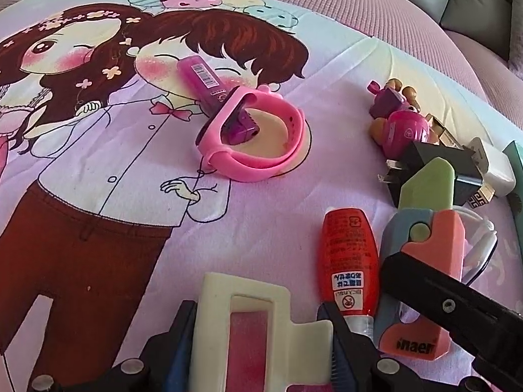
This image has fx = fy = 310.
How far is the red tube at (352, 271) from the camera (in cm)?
14.2
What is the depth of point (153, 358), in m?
0.082
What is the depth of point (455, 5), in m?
0.595
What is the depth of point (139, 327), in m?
0.112
